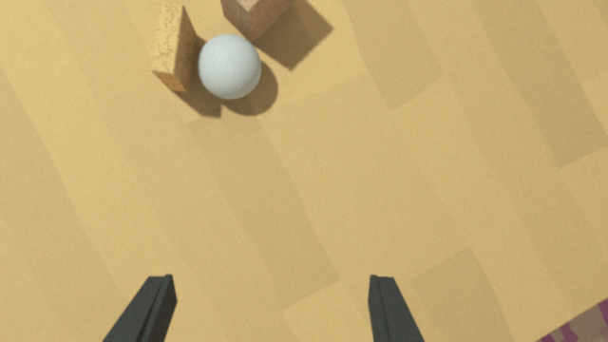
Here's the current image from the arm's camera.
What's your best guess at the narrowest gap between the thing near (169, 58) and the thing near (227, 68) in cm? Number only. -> 0.8
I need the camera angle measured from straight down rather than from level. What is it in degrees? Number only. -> 5
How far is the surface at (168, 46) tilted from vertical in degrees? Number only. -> 90
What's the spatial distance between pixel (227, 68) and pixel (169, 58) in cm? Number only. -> 3.6
